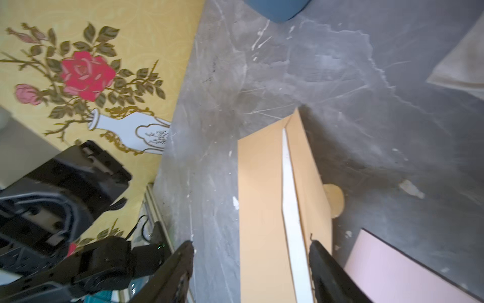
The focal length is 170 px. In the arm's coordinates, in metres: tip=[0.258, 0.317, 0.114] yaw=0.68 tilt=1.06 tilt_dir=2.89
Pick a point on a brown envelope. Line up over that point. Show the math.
Brown envelope: pixel (266, 278)
Spot straight below the gripper: (324, 235)
Gap right in the image ≈ -0.081 m
Gap up in the image ≈ -0.051 m
Image right, in the arm's axes = (cos(yaw), sin(yaw)) = (cos(0.68), sin(0.68)) = (0.778, 0.629)
Image up, in the arm's axes = (-sin(yaw), cos(yaw)) = (-0.629, 0.778)
Move = gap right × image right + gap up × image up = -0.081 × (0.778, 0.629) + (-0.051) × (-0.629, 0.778) = (-0.031, -0.091) m
New position = tip + move = (0.258, 0.317) + (-0.031, -0.091) = (0.227, 0.226) m
Length of the move = √((-0.031)² + (-0.091)²) = 0.096 m
Lined up before the move (within 0.02 m)? 0.096 ≥ 0.02, so no
